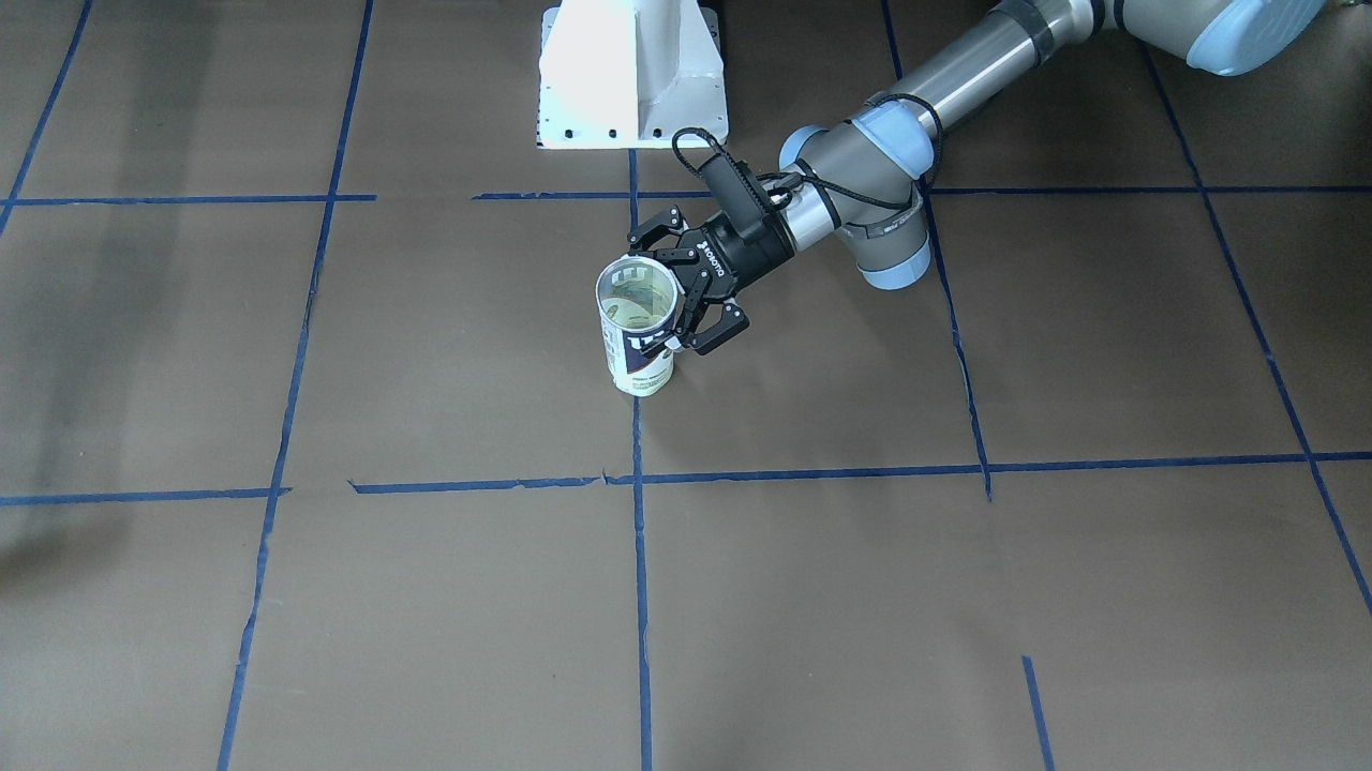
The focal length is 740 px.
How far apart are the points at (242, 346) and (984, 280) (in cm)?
92.6
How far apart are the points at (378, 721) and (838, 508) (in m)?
0.52
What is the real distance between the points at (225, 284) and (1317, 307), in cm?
139.8
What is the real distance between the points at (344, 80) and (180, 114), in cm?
21.8
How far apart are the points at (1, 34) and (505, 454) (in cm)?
99.3
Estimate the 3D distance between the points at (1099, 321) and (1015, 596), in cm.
38.5
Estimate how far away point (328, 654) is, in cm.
74.9
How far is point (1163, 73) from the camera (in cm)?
113.1
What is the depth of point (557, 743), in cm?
72.5
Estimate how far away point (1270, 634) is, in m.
0.79
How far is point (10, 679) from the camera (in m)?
0.72
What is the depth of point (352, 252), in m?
0.94
